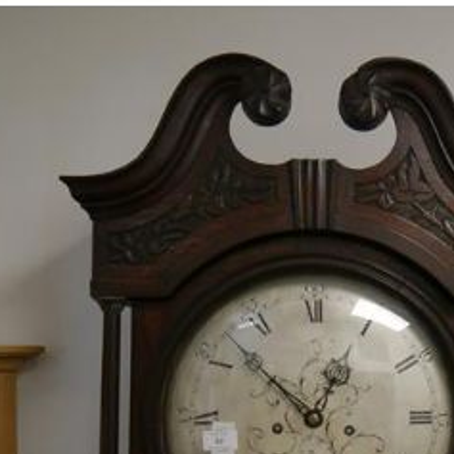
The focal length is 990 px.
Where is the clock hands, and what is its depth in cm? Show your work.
Pixel: (272, 380)
Edge pixels: (225, 332), (320, 424)
Size in pixels = √((320 − 225)² + (424 − 332)²) = 132 px
Actual size ≈ 14.5 cm
Distance = focal length × actual size / size in pixels = 990 × 14.5 / 132 = 108.8 cm
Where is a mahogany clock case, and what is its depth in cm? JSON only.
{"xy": [274, 232], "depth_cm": 107.3}
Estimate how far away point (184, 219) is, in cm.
107.8
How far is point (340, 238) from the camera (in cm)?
108.4
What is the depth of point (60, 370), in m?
1.322
